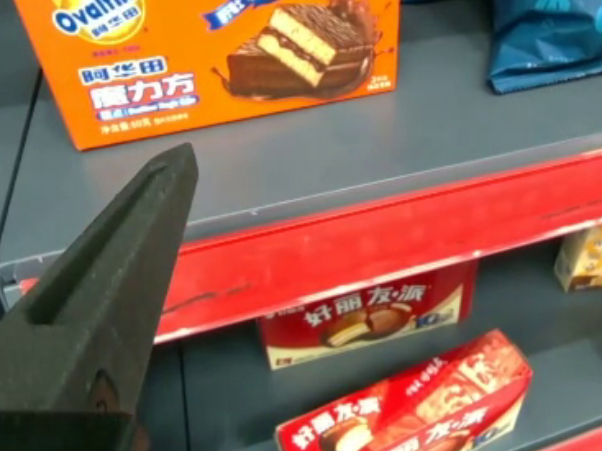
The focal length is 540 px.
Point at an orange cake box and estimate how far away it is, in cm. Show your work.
Position in the image: (209, 10)
Edge pixels: (30, 36), (397, 1)
Size in pixels = sqrt((397 - 30)^2 + (36 - 1)^2) = 369 px
True size: about 17.7 cm
Depth = focal length * true size / size in pixels = 540 * 17.7 / 369 = 25.9 cm
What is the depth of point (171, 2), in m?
0.244
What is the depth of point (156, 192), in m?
0.103
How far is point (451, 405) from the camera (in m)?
0.486
